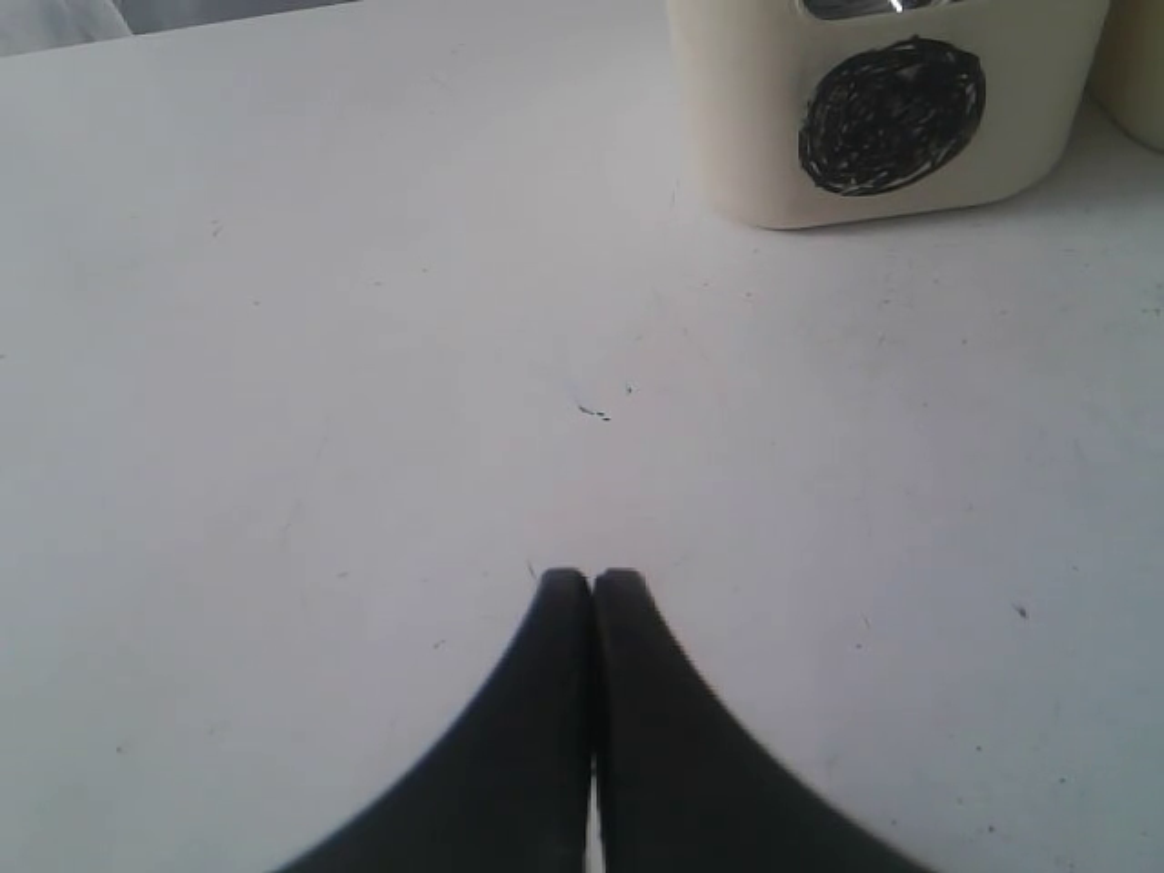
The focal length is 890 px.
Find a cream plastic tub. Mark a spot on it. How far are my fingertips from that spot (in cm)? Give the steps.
Where the fingertips would meet: at (591, 634), depth ≈ 12.0 cm
Cream plastic tub: at (939, 108), depth ≈ 32.6 cm
Ahead = object depth - fingertip depth = 32.6 - 12.0 = 20.6 cm
Right of the fingertips ≈ 12.9 cm
Down from the fingertips ≈ -13.6 cm
Total distance = √(ahead² + right² + down²) = √(20.6² + 12.9² + (-13.6)²) = 27.9 cm
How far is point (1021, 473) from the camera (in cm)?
27.4
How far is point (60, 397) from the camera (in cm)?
37.4
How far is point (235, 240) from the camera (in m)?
0.44
